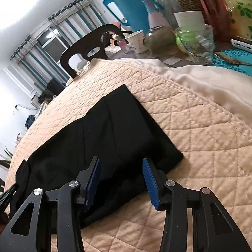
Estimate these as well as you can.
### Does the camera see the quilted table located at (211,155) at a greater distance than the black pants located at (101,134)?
No.

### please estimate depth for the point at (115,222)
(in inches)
4.4in.

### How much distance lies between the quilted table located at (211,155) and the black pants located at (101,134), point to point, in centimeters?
15.4cm.

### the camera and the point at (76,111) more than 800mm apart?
No.

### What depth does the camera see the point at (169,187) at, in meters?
0.071m.

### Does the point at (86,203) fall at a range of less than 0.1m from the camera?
Yes.

